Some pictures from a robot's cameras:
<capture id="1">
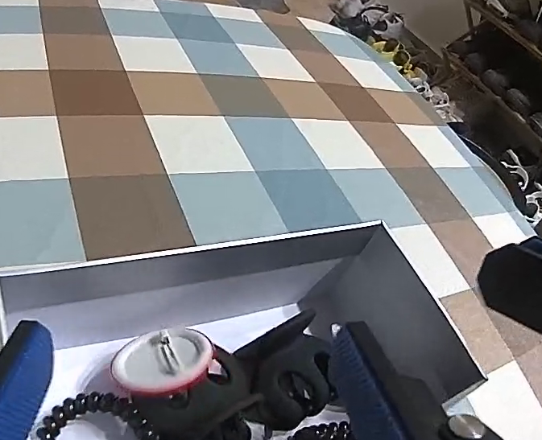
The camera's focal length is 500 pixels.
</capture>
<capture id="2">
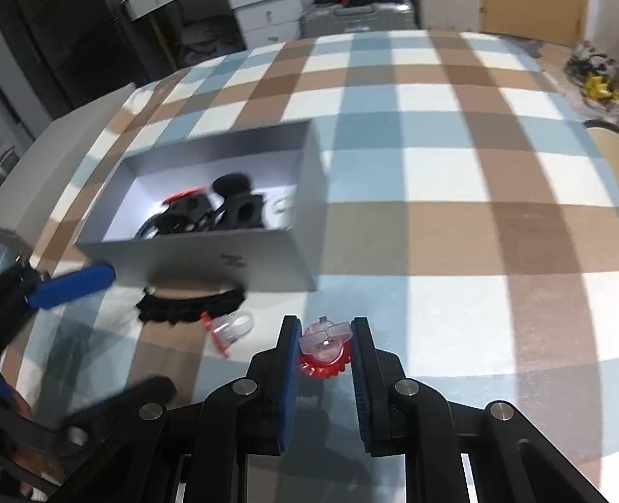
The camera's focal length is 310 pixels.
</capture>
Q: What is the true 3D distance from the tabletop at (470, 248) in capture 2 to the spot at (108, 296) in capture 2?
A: 30 cm.
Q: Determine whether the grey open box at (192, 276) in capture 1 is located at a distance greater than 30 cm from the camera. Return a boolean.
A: False
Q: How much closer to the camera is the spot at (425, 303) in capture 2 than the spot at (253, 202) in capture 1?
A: 15 cm.
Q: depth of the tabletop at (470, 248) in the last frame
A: 19 cm.
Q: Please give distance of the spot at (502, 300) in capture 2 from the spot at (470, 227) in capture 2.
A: 6 cm.
